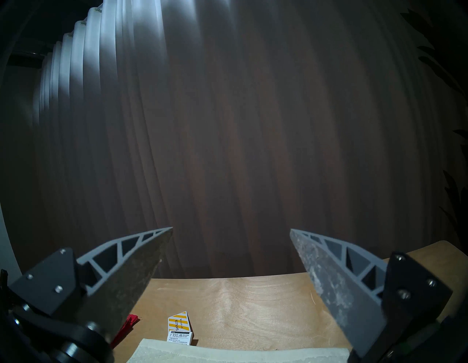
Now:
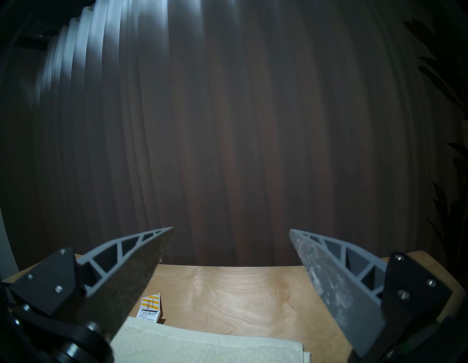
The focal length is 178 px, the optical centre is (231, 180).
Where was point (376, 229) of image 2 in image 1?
[392, 222]
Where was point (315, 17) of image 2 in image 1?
[313, 14]
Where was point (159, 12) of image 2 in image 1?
[154, 21]
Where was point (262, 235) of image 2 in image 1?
[277, 239]
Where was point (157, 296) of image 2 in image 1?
[184, 315]
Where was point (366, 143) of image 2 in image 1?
[376, 136]
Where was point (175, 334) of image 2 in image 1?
[213, 355]
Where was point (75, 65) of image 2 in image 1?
[73, 80]
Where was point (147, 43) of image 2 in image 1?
[145, 52]
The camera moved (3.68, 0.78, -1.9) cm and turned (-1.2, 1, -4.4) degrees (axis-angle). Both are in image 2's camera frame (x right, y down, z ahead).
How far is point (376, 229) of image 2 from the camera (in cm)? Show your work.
Match in image 1: (392, 222)
Lens distortion: too large to triangulate
Estimated depth: about 77.5 cm
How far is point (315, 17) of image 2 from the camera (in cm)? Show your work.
Match in image 1: (313, 14)
Lens distortion: too large to triangulate
Estimated depth: about 72.9 cm
